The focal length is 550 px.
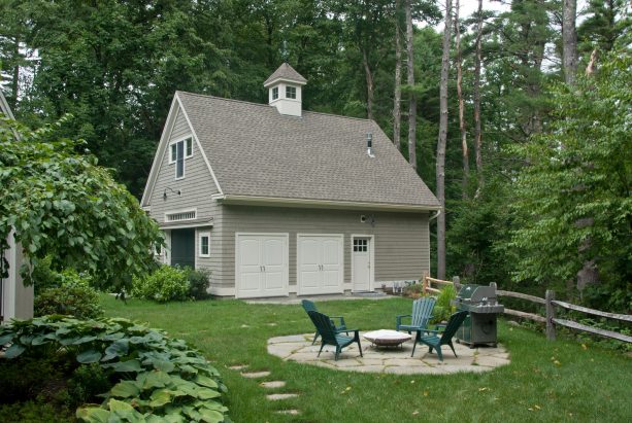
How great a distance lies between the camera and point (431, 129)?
30.9m

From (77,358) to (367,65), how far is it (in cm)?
2686

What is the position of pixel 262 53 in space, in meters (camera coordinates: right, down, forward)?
(-3.15, -9.33, 32.53)

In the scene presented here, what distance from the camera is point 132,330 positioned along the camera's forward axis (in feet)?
21.4

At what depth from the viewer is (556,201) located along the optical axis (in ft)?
31.4

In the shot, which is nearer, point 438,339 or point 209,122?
point 438,339

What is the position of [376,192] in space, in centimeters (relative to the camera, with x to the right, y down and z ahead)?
(209, -64, 1898)

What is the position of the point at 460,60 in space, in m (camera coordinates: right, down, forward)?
(7.33, -7.69, 28.11)

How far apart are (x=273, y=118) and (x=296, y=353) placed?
42.5 ft

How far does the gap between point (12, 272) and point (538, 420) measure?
25.7 ft

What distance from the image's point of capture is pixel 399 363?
25.5 ft

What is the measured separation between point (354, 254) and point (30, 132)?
14.1 m

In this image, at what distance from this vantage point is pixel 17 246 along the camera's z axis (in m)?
8.89

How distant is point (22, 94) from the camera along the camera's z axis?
1142 inches

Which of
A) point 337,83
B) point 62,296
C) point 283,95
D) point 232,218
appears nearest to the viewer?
point 62,296

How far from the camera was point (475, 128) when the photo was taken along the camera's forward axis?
94.4 feet

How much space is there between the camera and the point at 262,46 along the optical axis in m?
32.1

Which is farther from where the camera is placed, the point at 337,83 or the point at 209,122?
the point at 337,83

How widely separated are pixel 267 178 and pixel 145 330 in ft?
34.9

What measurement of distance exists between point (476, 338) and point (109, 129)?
2234 cm

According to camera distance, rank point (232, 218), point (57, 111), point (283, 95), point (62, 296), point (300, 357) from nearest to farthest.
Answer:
point (300, 357), point (62, 296), point (232, 218), point (283, 95), point (57, 111)

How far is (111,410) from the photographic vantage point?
13.9 feet

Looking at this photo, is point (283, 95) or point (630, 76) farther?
point (283, 95)
